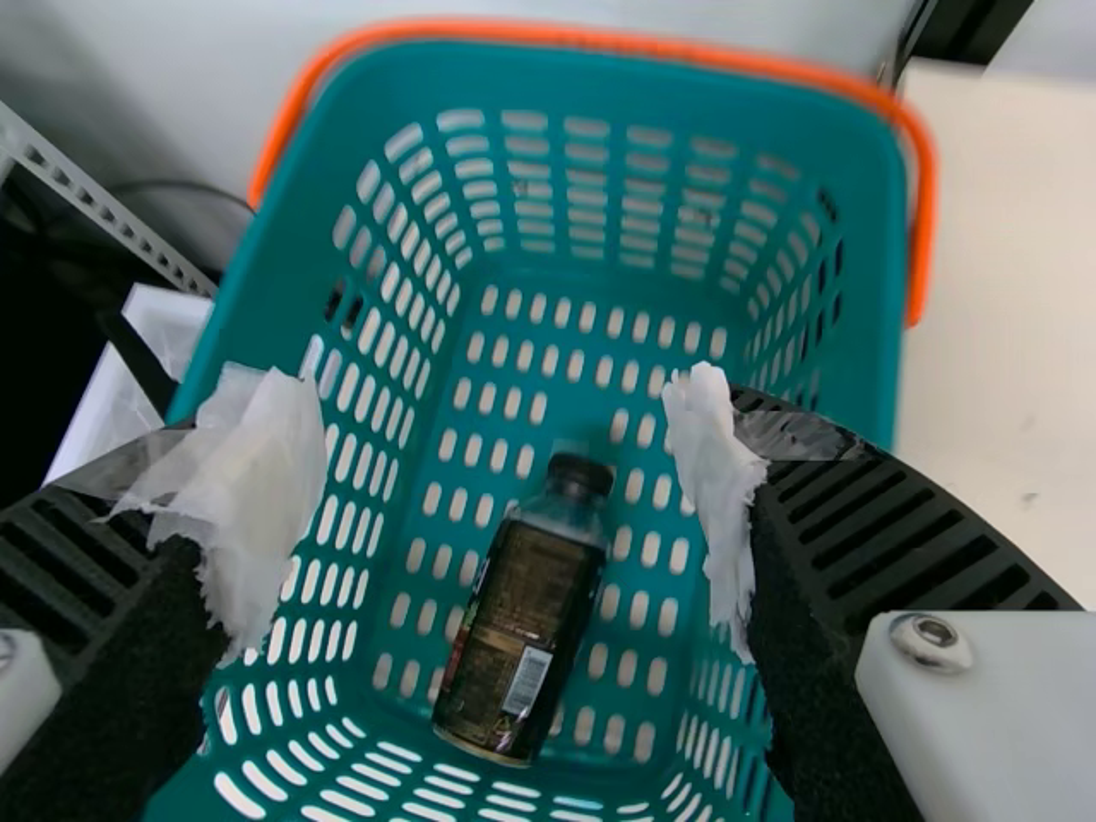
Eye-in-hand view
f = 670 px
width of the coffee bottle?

Looks like 2.5 inches.

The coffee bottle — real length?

It's 6.4 inches long.

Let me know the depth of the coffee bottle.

It's about 13.6 inches away.

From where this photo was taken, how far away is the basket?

Estimated at 11.7 inches.

